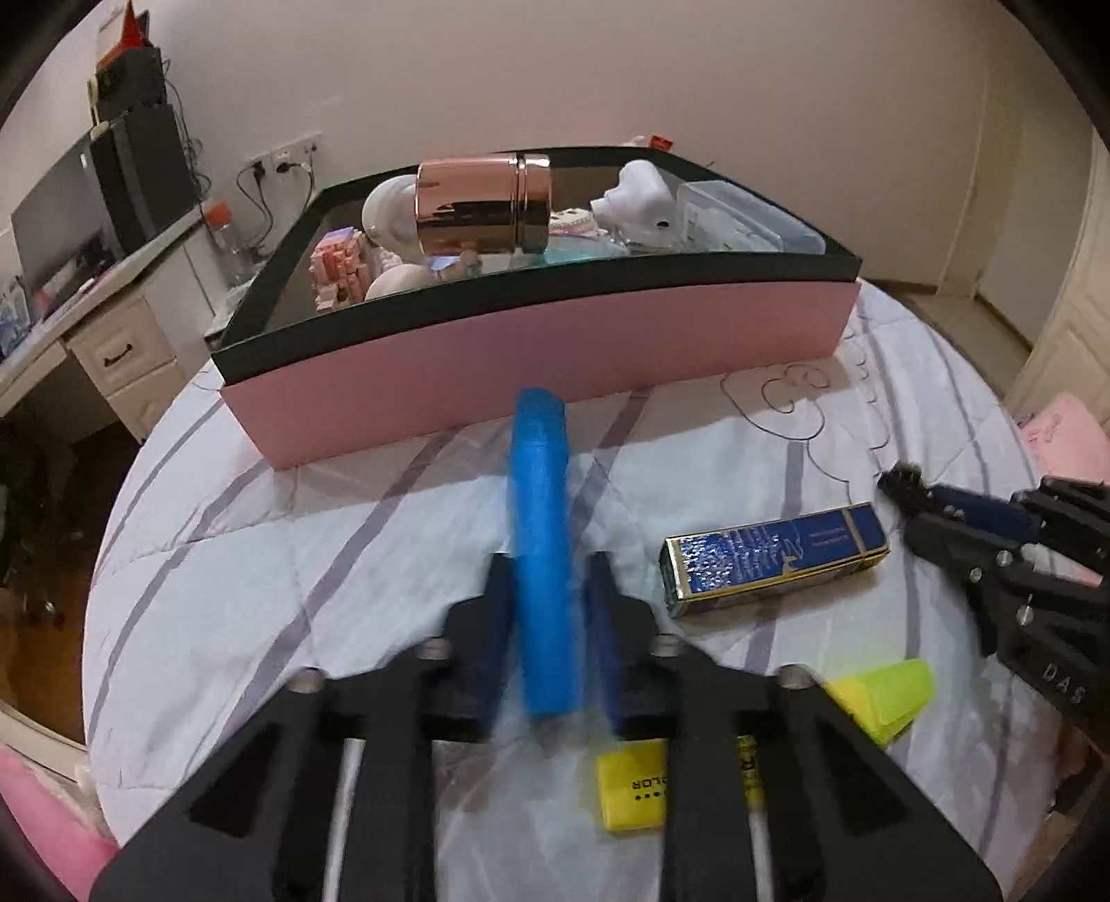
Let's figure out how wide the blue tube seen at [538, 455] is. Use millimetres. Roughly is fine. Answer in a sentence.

The physical width of the blue tube seen at [538, 455] comes out to 14 millimetres.

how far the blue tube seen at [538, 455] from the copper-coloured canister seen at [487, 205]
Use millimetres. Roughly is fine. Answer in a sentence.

Between the blue tube seen at [538, 455] and the copper-coloured canister seen at [487, 205], the distance is 95 millimetres.

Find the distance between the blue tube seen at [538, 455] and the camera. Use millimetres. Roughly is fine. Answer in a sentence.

In camera coordinates, the blue tube seen at [538, 455] has a depth of 124 millimetres.

